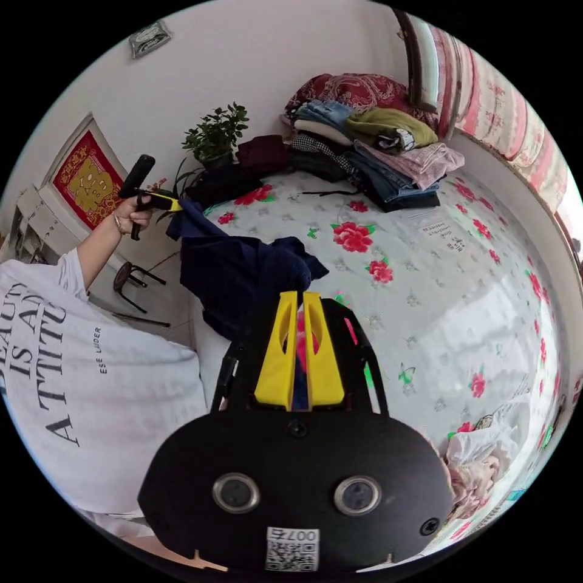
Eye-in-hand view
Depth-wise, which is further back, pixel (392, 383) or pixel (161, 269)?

Pixel (161, 269).

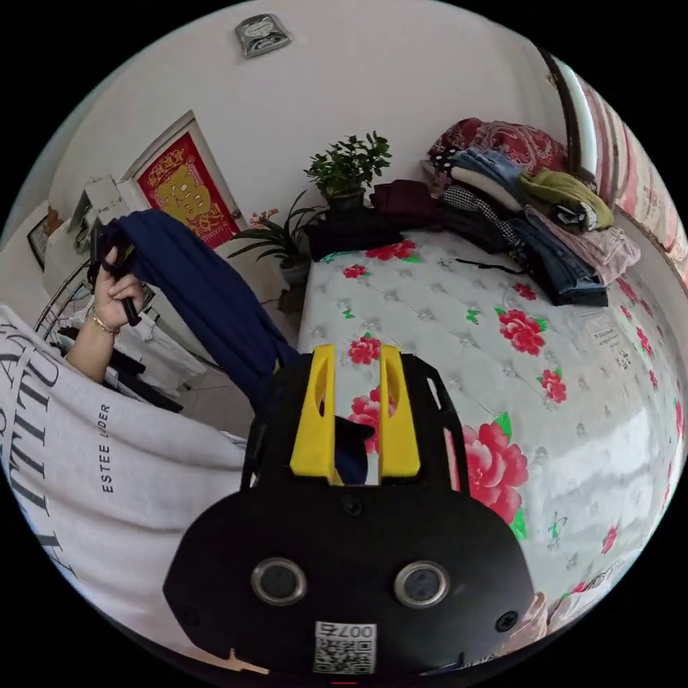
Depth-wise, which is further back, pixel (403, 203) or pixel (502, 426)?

Pixel (403, 203).

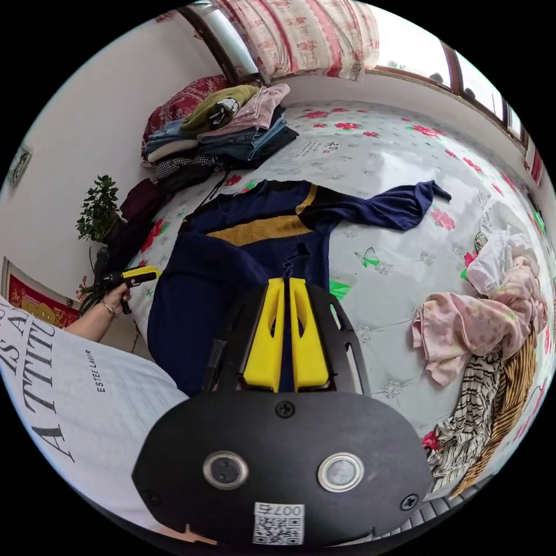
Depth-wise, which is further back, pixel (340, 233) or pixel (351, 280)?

Pixel (340, 233).

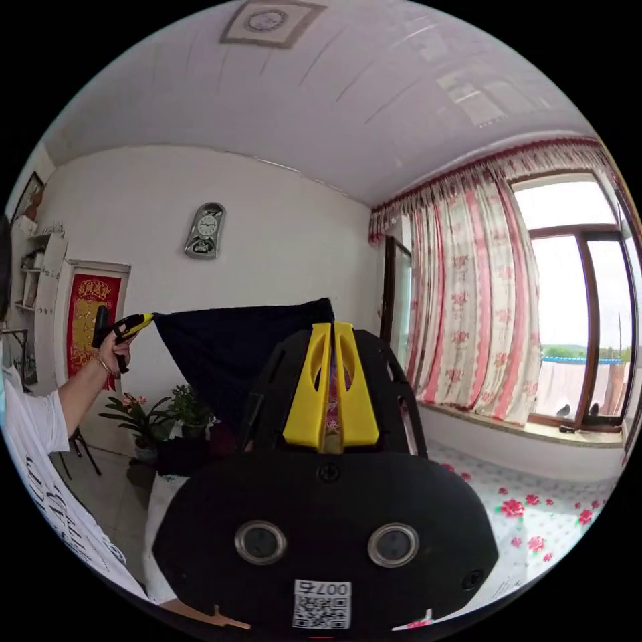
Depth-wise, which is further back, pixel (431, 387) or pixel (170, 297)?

Pixel (431, 387).

